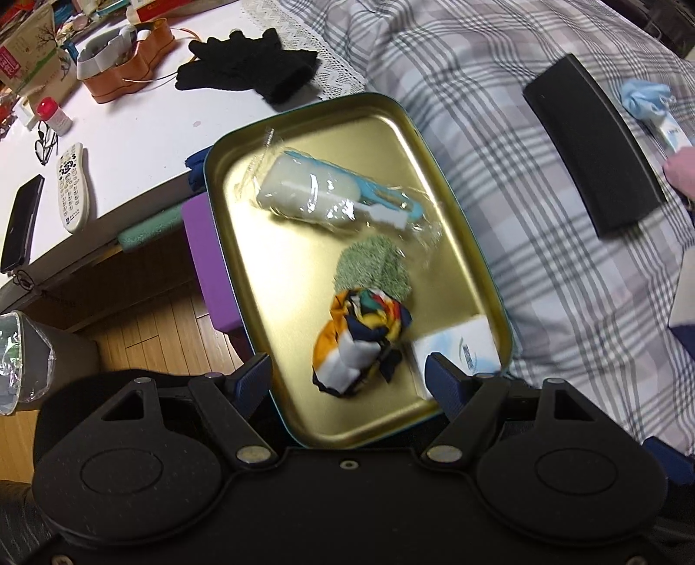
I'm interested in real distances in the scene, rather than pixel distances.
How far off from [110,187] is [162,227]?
93 mm

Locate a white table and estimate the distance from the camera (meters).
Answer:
(130, 144), 0.331 meters

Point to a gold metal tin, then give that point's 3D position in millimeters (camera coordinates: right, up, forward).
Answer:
[300,417], at (-41, -107, 243)

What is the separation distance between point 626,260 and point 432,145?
0.210 meters

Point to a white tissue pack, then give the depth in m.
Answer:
(456, 347), 0.241 m

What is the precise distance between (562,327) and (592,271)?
53mm

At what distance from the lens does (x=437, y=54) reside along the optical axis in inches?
10.37

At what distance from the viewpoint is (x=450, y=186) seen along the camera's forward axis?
0.263m

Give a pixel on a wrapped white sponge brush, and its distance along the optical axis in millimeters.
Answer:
[321,195], 257 millimeters

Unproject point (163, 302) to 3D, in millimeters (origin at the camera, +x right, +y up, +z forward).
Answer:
(-369, -35, 561)

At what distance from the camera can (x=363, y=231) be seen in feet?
0.928

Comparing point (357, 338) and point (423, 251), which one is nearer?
point (357, 338)

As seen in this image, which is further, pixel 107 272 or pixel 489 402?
pixel 107 272

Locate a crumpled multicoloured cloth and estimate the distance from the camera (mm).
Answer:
[360, 343], 185 mm

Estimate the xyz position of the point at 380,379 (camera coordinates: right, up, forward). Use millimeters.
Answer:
(24, -76, 255)

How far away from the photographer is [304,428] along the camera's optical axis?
0.240 metres

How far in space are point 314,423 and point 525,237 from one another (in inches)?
8.94

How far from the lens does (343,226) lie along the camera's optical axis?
262 mm

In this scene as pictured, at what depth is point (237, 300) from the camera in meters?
0.236

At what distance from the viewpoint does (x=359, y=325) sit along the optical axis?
18.5cm

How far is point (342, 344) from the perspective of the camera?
0.193 m

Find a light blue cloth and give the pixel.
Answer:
(642, 98)

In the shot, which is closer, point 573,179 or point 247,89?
point 573,179
